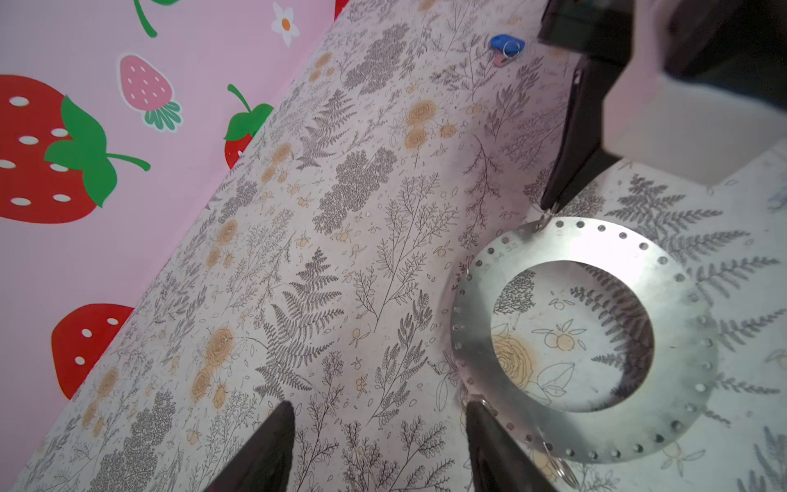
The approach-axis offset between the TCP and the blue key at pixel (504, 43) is 33 centimeters.
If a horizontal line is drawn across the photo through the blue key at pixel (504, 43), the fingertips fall below it.
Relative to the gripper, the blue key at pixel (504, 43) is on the right.
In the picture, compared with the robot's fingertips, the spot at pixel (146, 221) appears higher.
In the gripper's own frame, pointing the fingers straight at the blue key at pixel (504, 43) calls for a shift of 15 centimeters to the right and 15 centimeters up.
